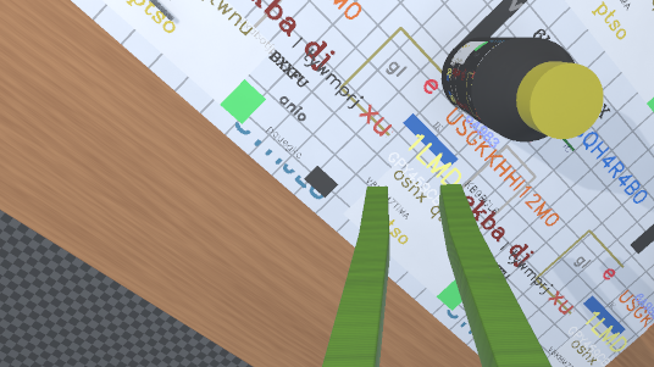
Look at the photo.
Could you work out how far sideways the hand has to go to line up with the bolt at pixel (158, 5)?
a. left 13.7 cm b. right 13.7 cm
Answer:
a
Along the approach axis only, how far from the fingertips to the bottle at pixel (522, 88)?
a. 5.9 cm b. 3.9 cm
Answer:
b
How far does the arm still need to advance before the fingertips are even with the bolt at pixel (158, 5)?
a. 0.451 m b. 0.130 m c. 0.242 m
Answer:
b
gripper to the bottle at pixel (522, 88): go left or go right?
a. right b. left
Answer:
a
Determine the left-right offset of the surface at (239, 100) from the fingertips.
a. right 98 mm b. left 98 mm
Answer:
b
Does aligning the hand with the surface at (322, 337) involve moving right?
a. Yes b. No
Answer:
b
